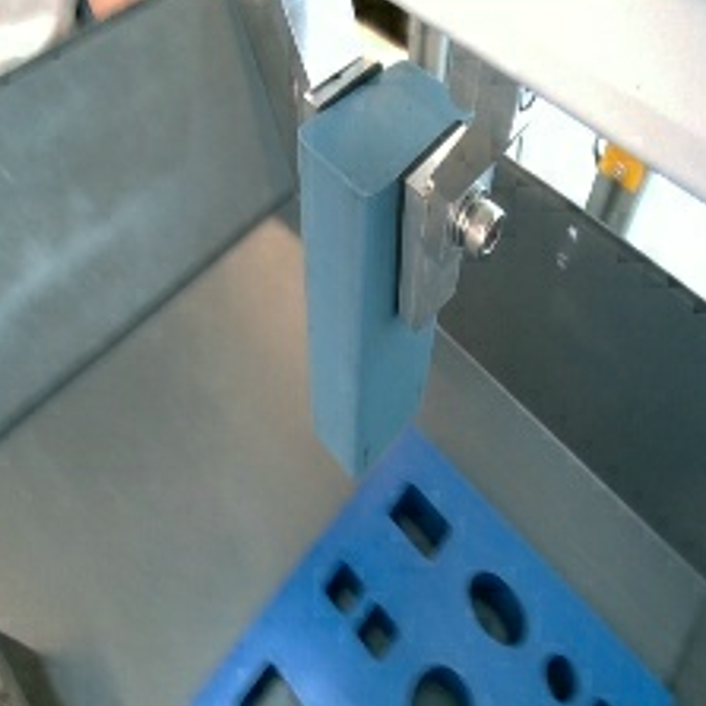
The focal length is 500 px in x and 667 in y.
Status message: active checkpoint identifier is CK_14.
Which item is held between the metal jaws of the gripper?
A blue-grey rectangular block
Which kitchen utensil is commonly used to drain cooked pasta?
A colander
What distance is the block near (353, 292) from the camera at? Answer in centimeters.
13.1
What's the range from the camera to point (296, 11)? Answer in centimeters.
11.4
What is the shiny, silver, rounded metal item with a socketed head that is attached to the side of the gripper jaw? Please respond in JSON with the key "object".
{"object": "bolt"}
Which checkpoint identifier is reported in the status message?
CK_14
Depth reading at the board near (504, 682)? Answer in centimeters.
32.4
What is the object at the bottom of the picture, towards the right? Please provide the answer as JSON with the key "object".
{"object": "blue board with holes of various shapes"}
